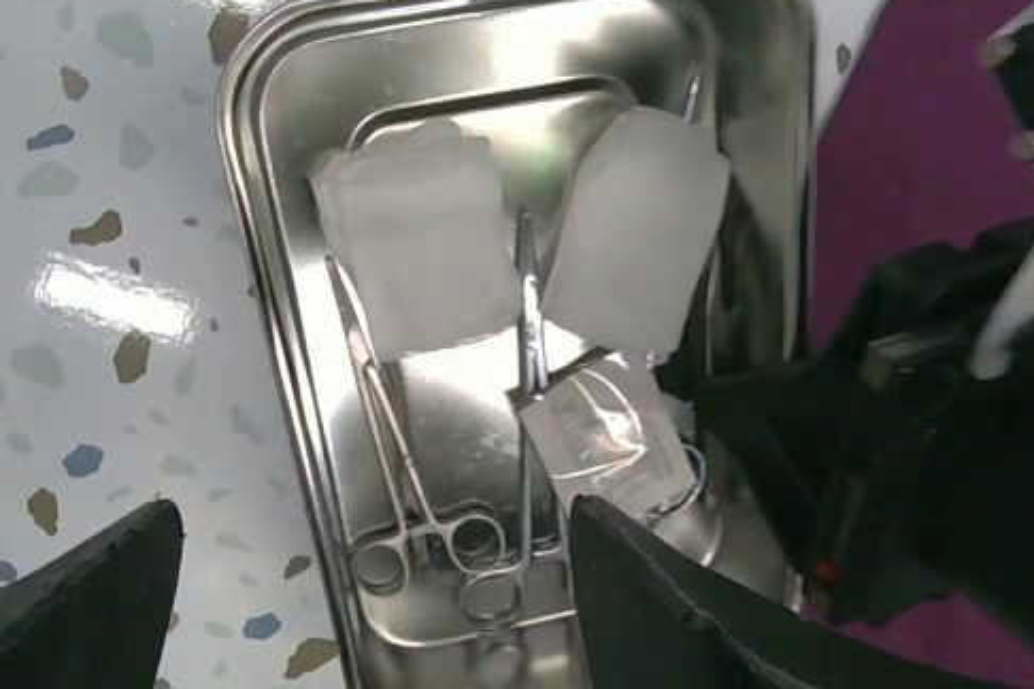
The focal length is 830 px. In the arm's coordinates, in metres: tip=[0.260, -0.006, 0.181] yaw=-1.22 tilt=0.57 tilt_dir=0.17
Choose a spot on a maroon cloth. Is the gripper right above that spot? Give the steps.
Maroon cloth: at (915, 164)
Spot straight below the gripper: (343, 324)
Gap right in the image: about 0.226 m
Gap up in the image: about 0.055 m
Image right, in the arm's axes = (cos(yaw), sin(yaw)) = (cos(-1.22), sin(-1.22)) = (0.344, -0.939)
Image up, in the arm's axes = (-sin(yaw), cos(yaw)) = (0.939, 0.344)
Move = gap right * image right + gap up * image up = 0.226 * (0.344, -0.939) + 0.055 * (0.939, 0.344) = (0.129, -0.193) m
New position = tip + move = (0.260, -0.006) + (0.129, -0.193) = (0.389, -0.199) m
Distance to move = sqrt(0.129^2 + (-0.193)^2) = 0.232 m
Lined up (within 0.02 m)? 0.232 >= 0.02, so no
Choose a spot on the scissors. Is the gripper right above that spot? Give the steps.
Scissors: at (473, 536)
Spot straight below the gripper: (343, 324)
Gap right in the image: about 0.048 m
Gap up in the image: about -0.086 m
Image right, in the arm's axes = (cos(yaw), sin(yaw)) = (cos(-1.22), sin(-1.22)) = (0.344, -0.939)
Image up, in the arm's axes = (-sin(yaw), cos(yaw)) = (0.939, 0.344)
Move = gap right * image right + gap up * image up = 0.048 * (0.344, -0.939) + (-0.086) * (0.939, 0.344) = (-0.064, -0.075) m
New position = tip + move = (0.260, -0.006) + (-0.064, -0.075) = (0.196, -0.081) m
Distance to move = sqrt((-0.064)^2 + (-0.075)^2) = 0.099 m
Lined up (within 0.02 m)? 0.099 >= 0.02, so no
